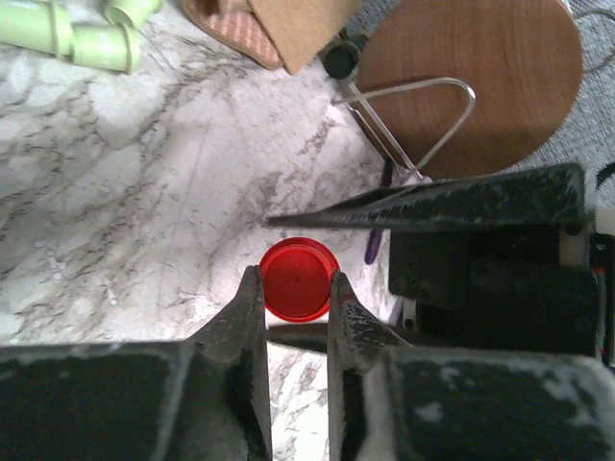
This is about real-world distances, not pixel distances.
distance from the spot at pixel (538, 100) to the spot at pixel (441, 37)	0.130 meters
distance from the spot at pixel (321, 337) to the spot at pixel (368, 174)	0.382 meters
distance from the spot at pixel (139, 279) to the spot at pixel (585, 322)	0.249 meters
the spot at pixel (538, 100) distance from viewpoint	0.418 meters
